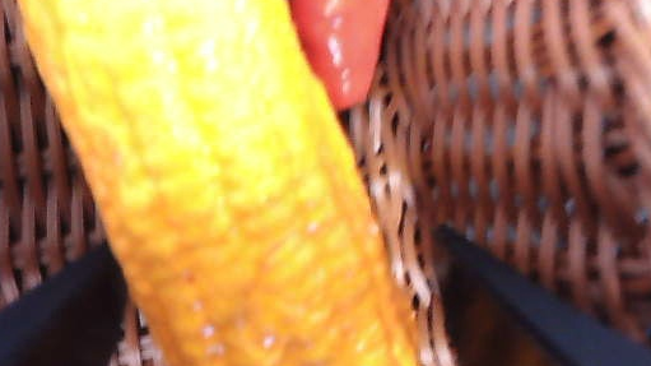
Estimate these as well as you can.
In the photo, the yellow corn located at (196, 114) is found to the left of the gripper.
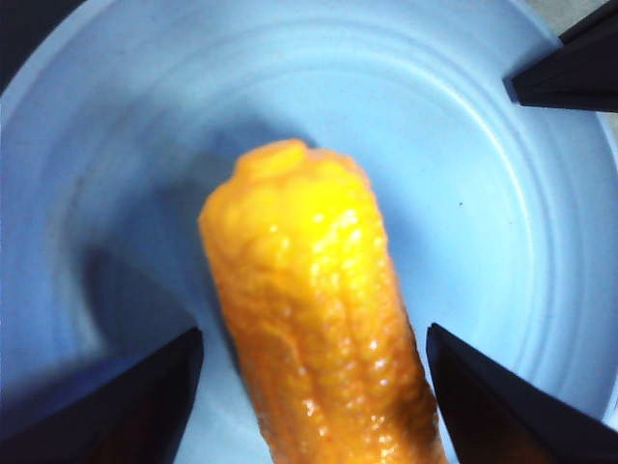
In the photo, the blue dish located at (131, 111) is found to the left of the gripper.
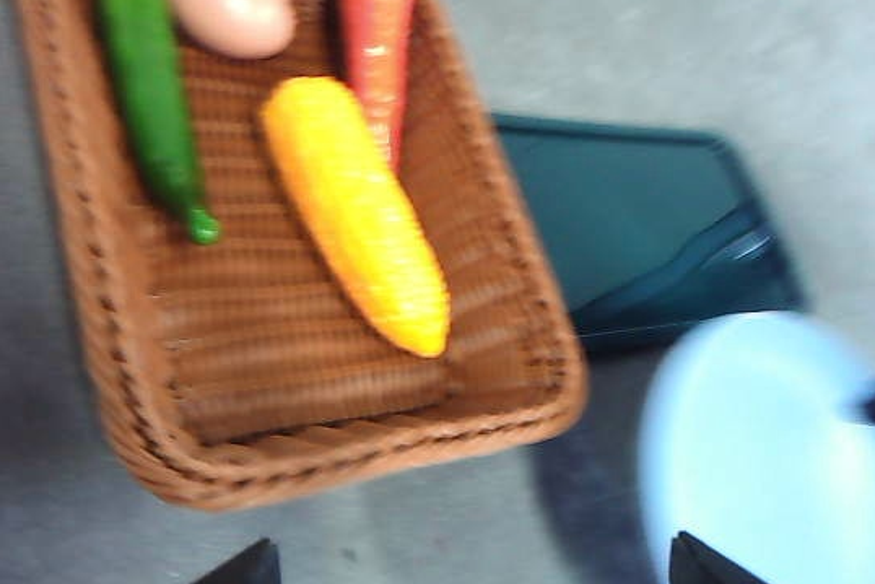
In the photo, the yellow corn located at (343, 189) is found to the left of the gripper.
